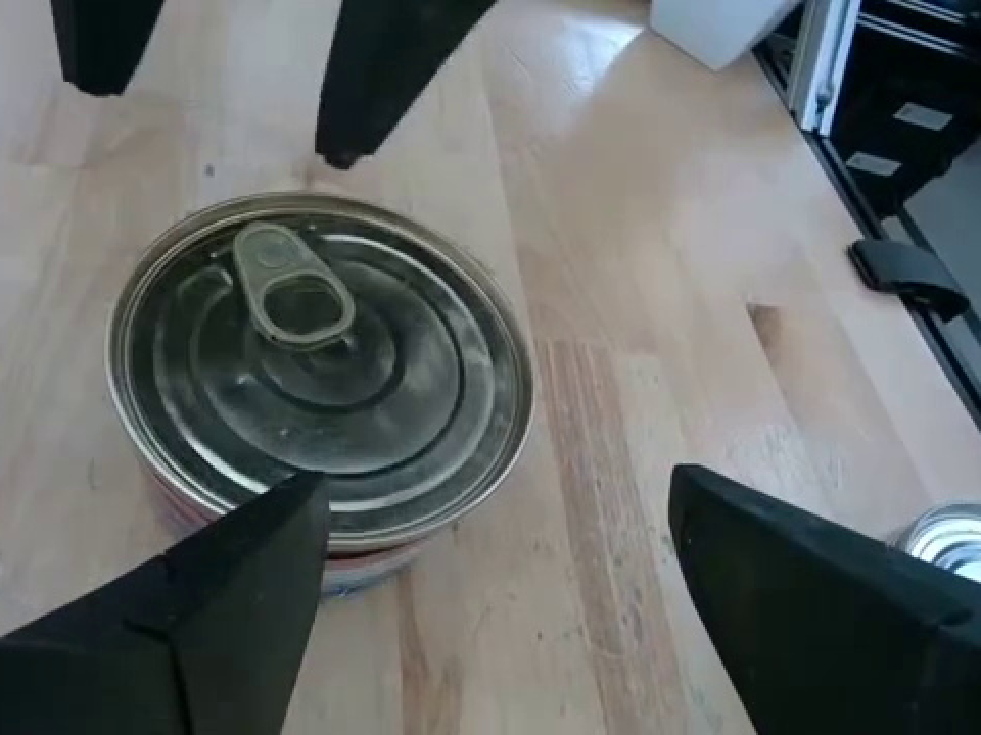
how much to nudge the hand left or right for the pull-tab lid at 295,307
Estimate: 3.9 centimeters left.
For the gripper to line up with the pull-tab lid at 295,307, what vertical move in the gripper's own frame is needed?
Jog 2.2 centimeters up.
